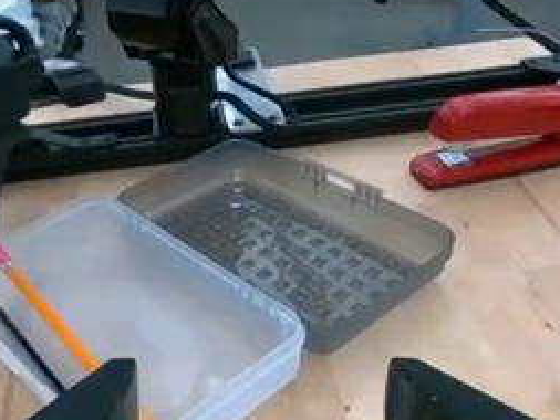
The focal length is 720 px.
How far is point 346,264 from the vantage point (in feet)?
1.600

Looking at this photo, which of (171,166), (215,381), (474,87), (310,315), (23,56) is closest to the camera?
(23,56)

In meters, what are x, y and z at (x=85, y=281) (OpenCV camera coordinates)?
(-0.135, 0.050, 0.481)

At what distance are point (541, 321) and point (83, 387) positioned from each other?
0.400 m

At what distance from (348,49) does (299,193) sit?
103.23 inches

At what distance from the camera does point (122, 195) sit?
545 mm

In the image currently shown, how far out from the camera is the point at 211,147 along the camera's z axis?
0.625 metres

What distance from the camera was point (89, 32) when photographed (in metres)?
3.336

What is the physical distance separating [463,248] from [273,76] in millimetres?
324

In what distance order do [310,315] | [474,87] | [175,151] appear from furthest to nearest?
[474,87] → [175,151] → [310,315]

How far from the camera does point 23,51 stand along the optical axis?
0.371 m

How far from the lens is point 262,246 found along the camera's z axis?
1.674ft

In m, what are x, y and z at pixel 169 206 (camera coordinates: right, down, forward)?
(-0.088, -0.002, 0.555)

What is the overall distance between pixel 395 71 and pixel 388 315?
1.184ft

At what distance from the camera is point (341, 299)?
45.9 centimetres

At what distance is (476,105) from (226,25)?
20.8 centimetres

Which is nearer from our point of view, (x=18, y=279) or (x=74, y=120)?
(x=18, y=279)

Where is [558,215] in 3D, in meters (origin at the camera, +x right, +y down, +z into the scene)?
(0.196, 0.005, 0.538)

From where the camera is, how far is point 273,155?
22.87 inches

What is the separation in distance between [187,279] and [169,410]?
3.89 inches

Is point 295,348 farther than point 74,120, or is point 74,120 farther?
point 74,120

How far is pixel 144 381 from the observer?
40.2 cm
